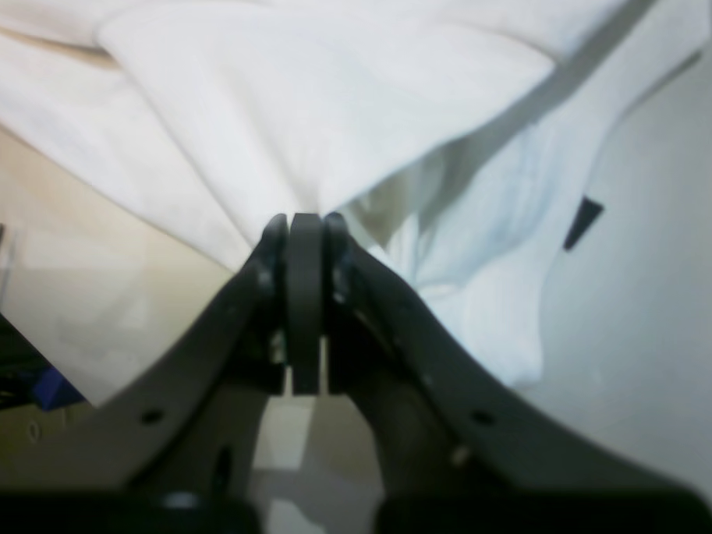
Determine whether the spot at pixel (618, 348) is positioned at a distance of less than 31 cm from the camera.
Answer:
Yes
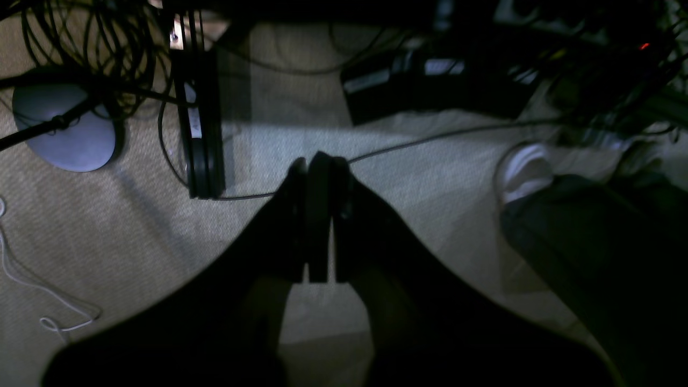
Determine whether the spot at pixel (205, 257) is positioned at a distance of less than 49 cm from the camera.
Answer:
No
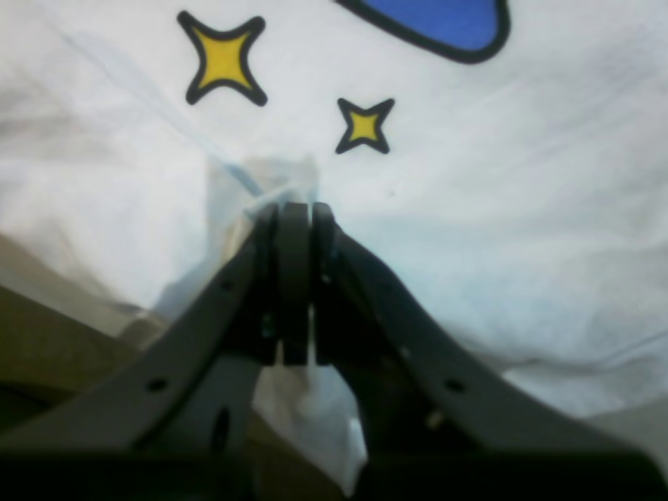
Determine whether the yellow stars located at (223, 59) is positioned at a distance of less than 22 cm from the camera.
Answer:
Yes
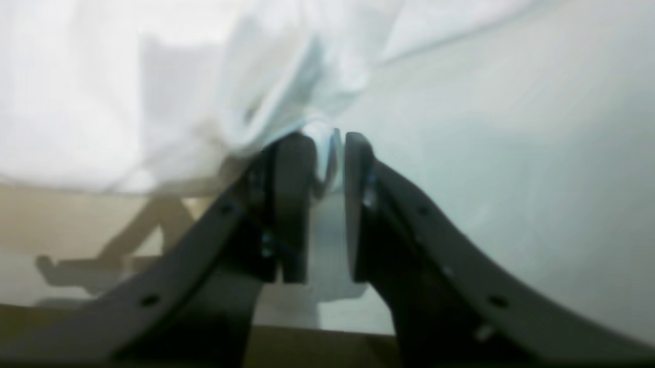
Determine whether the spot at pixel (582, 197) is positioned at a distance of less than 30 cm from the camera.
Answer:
Yes
